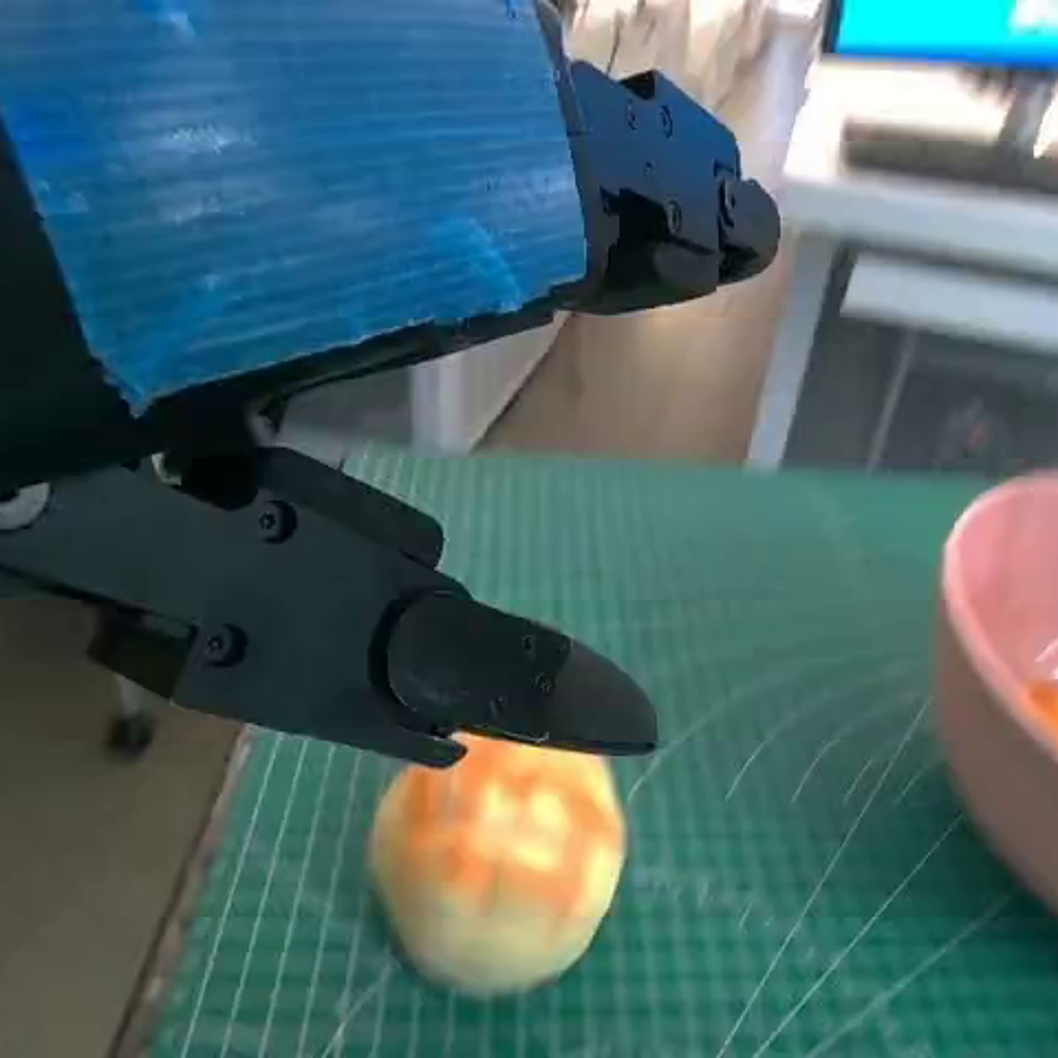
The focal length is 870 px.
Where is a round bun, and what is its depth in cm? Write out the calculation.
Location: (494, 858)
Endpoints: (368, 847), (613, 888)
Size in the image = √((613 - 368)² + (888 - 847)²) = 248 px
Physical size ≈ 7.0 cm
Distance = focal length × physical size / size in the image = 870 × 7.0 / 248 = 24.6 cm
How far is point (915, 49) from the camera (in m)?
0.912
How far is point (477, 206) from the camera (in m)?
0.066
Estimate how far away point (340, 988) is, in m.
0.235
